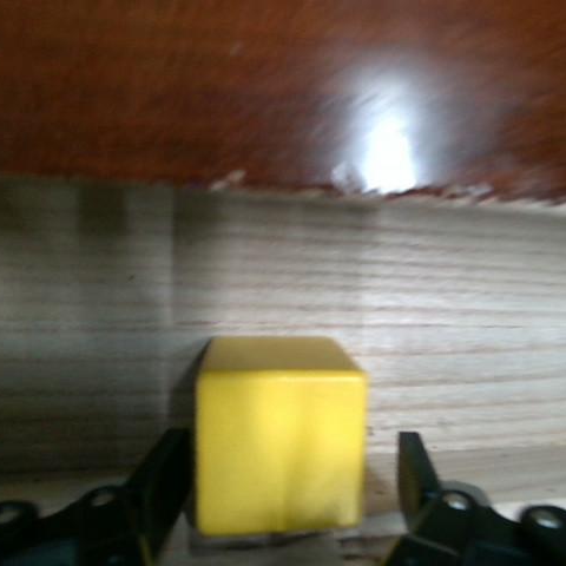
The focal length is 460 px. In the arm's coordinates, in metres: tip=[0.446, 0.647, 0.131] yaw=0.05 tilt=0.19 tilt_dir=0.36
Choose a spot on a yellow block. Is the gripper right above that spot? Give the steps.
Yellow block: at (281, 401)
Going straight down, the gripper lands at: (297, 450)
Gap right in the image ~ -0.008 m
Gap up in the image ~ 0.030 m
Image right, in the arm's axes = (cos(yaw), sin(yaw)) = (cos(0.05), sin(0.05)) = (0.999, 0.050)
Image up, in the arm's axes = (-sin(yaw), cos(yaw)) = (-0.050, 0.999)
Move = gap right * image right + gap up * image up = -0.008 * (0.999, 0.050) + 0.030 * (-0.050, 0.999) = (-0.009, 0.030) m
Target = tip + move = (0.446, 0.647) + (-0.009, 0.030) = (0.437, 0.677) m
Length of the move = sqrt((-0.009)**2 + 0.030**2) = 0.031 m
Lined up (within 0.02 m)? 0.031 >= 0.02, so no
